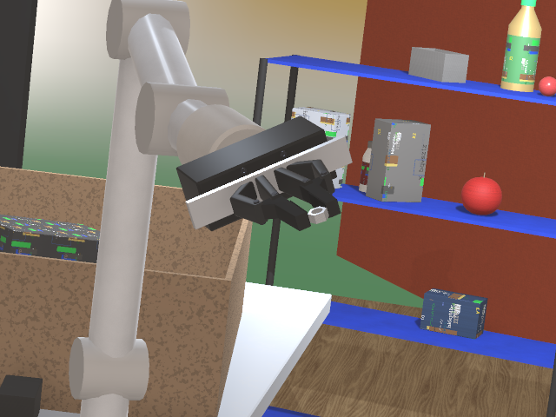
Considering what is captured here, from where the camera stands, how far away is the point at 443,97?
6.803 m

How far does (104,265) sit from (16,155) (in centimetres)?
327.8

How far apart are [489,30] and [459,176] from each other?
0.532 metres

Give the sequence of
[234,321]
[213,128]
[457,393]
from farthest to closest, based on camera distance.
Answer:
[457,393]
[234,321]
[213,128]

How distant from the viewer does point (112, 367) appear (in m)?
1.837

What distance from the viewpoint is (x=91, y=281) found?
2078 millimetres

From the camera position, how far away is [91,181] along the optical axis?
2662 mm

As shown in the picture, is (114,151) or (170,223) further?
(170,223)

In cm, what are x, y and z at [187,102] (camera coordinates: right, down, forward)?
(-7.5, -8.7, 156.7)

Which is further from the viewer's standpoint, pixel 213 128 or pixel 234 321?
pixel 234 321

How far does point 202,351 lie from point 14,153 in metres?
3.047

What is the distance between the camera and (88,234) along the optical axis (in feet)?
7.864

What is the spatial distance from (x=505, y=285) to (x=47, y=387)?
4.401 metres

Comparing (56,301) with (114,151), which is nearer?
(114,151)

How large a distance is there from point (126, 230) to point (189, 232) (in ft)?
2.805

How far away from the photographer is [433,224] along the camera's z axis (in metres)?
6.838

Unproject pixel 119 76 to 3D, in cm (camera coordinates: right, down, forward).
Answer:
(-15.1, -12.5, 179.7)

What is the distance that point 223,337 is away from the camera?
2.084 metres

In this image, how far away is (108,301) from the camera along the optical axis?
6.000 feet

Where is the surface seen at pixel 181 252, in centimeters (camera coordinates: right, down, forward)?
(-13.7, 6.2, 267.4)

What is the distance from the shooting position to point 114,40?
178.4 cm

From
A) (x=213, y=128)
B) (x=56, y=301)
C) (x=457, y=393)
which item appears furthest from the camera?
(x=457, y=393)

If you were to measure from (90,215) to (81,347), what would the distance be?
0.841m
